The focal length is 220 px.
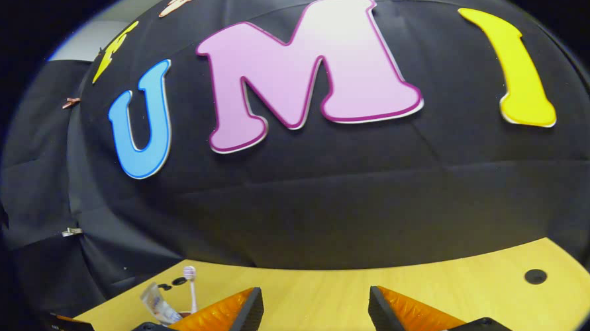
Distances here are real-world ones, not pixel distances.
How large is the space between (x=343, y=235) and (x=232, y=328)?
1.030 feet

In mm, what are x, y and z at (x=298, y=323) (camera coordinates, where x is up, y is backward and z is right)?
(-270, -239, 1)

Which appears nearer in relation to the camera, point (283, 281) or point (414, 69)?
point (414, 69)

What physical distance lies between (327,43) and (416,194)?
308 millimetres

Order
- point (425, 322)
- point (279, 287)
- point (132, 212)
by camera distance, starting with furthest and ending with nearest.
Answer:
point (132, 212) > point (279, 287) > point (425, 322)

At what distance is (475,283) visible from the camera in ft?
0.655

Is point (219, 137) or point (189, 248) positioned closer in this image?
point (219, 137)

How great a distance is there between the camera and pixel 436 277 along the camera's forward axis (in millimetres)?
264

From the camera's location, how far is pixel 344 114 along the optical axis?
0.999ft

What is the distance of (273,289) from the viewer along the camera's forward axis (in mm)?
359

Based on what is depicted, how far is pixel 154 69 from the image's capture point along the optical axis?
0.389 metres

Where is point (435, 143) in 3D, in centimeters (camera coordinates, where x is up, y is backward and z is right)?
(4.7, -27.0, 20.8)

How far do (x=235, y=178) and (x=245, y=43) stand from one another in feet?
0.962

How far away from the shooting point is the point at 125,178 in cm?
49.6

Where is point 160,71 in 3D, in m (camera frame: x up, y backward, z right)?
(0.270, -0.384, -0.316)

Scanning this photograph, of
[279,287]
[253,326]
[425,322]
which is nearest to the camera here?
[425,322]

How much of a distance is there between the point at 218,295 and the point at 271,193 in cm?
28.1

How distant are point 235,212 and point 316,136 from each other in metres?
0.241

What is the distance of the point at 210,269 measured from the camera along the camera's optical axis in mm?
490

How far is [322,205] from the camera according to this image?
1.165 feet

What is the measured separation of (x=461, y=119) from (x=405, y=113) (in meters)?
0.094

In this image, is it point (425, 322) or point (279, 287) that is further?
point (279, 287)

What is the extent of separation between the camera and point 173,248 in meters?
0.562
